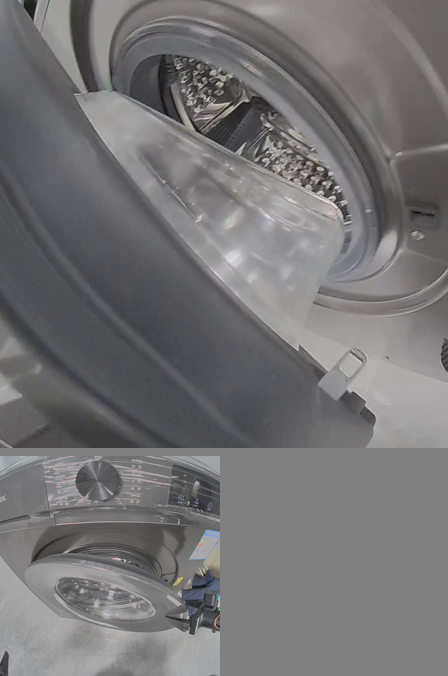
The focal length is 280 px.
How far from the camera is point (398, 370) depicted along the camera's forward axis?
44.3cm

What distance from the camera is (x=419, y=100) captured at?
0.310 feet

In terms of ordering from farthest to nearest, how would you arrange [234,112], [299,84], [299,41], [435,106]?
[234,112] → [299,84] → [299,41] → [435,106]

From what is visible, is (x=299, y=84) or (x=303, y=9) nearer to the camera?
(x=303, y=9)

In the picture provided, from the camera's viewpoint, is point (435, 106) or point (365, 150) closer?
point (435, 106)

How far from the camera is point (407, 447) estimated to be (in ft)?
1.154

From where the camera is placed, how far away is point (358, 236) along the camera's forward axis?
207mm

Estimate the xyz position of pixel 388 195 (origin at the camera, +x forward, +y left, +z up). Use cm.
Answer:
(15.7, -10.2, 1.7)

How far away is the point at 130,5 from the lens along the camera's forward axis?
178 mm

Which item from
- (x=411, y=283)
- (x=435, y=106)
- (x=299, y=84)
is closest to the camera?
(x=435, y=106)

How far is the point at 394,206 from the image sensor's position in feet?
0.523

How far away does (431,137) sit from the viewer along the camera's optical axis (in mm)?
104

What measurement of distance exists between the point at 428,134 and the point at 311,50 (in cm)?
7.0

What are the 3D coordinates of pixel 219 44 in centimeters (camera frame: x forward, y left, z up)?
(15.3, 0.8, 10.6)

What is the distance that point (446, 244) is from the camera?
145 millimetres

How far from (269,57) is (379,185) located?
102 millimetres

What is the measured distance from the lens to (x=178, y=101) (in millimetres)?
377

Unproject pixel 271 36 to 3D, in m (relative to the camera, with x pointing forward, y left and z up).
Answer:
(0.128, -0.020, 0.097)

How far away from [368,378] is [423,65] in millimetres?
576

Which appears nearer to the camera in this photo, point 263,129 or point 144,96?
point 144,96

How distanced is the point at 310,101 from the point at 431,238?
0.119 metres

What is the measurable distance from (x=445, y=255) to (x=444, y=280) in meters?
0.034
